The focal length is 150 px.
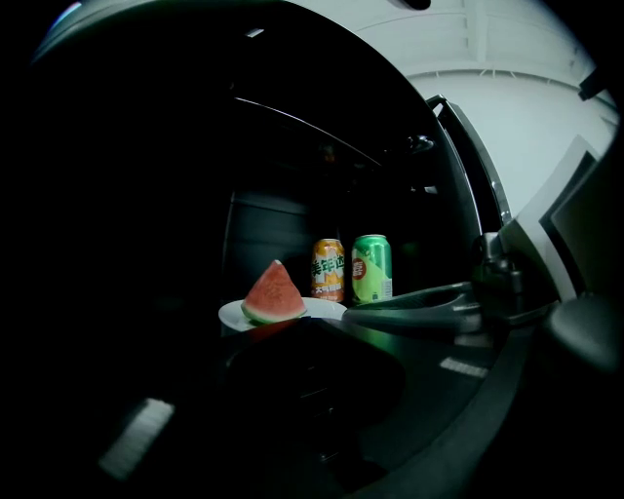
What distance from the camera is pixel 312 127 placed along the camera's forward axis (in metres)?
0.13

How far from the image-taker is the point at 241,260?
27.9 centimetres

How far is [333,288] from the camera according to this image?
0.770 ft

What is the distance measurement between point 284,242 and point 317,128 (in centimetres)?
24.2

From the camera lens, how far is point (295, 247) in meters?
0.34

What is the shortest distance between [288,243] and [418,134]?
34.1cm

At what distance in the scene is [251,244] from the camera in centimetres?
29.3

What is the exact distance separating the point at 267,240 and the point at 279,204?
0.09 meters

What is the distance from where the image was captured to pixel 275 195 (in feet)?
1.10

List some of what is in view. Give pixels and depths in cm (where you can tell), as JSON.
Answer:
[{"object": "wedge", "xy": [275, 294], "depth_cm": 14.8}, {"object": "white wall", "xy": [527, 117]}]

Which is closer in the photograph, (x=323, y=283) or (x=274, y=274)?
(x=274, y=274)

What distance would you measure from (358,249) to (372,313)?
5.70 inches

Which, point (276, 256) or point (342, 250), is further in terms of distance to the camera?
point (276, 256)

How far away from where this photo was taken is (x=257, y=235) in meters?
0.30

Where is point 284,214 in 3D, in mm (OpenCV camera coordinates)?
(-67, -74, 340)

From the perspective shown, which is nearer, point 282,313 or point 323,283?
point 282,313

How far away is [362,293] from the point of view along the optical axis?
206 millimetres

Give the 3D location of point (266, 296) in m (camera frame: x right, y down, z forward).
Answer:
(-0.047, 0.052, 0.143)
